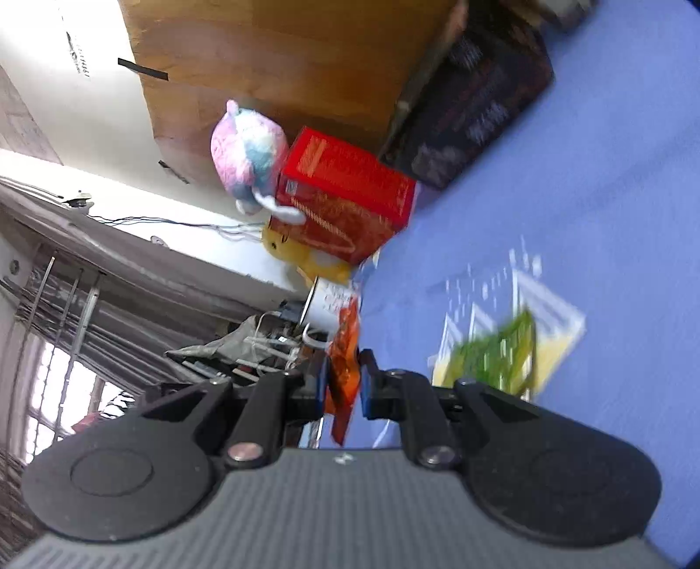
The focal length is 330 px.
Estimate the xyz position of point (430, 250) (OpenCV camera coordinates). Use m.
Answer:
(0.088, -0.034, 0.332)

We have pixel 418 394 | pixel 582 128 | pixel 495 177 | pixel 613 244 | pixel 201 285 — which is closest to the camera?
pixel 418 394

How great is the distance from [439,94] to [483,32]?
0.229ft

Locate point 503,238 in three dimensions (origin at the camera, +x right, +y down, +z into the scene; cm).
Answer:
(11.3, -3.2, 21.4)

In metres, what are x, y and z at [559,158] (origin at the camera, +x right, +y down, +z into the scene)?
(0.142, -0.083, 0.172)

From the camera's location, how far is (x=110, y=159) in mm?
652

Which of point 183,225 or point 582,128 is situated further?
point 183,225

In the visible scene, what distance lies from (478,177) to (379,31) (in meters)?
0.21

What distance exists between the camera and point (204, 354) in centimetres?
83.9

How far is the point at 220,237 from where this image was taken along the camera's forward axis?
30.85 inches

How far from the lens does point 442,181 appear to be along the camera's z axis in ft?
1.05

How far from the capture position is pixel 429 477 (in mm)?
50

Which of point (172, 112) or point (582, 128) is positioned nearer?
point (582, 128)

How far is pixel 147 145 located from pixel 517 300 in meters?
0.75

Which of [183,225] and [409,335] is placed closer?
[409,335]

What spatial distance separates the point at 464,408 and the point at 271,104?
1.615 feet

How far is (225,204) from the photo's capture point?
73.1 cm

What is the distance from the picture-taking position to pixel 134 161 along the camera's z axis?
645mm

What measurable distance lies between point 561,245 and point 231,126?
0.42 m

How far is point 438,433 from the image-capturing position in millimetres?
62

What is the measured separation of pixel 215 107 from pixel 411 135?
0.35 meters

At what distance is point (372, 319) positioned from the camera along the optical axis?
1.374ft

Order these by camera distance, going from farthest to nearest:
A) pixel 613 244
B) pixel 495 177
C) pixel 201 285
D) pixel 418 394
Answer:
pixel 201 285
pixel 495 177
pixel 613 244
pixel 418 394
